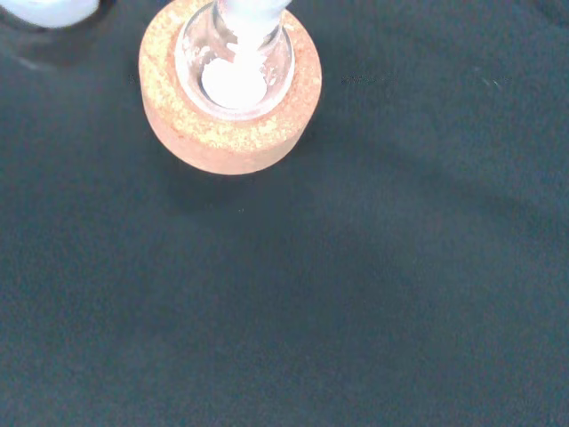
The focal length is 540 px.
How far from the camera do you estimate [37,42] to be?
249 mm

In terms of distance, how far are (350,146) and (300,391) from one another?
11.9 cm

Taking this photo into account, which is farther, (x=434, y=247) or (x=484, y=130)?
(x=484, y=130)

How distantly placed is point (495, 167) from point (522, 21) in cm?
9.4

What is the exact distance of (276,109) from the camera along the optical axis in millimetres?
234

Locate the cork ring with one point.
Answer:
(222, 132)

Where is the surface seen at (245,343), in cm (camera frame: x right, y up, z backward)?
(-1.8, -5.6, -23.6)

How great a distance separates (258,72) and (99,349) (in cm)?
13.0

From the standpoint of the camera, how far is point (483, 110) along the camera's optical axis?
29.3 cm

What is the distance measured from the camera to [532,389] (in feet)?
0.85

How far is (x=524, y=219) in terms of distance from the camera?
28.2cm

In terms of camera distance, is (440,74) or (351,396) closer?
(351,396)

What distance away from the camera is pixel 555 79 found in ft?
1.01

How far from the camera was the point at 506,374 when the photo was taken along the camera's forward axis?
10.16 inches

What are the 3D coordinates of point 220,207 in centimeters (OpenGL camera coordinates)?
(-3.1, 0.3, -24.8)

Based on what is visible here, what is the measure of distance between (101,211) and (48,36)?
0.09 meters

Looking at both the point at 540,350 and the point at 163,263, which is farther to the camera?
the point at 540,350

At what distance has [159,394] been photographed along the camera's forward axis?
0.22m
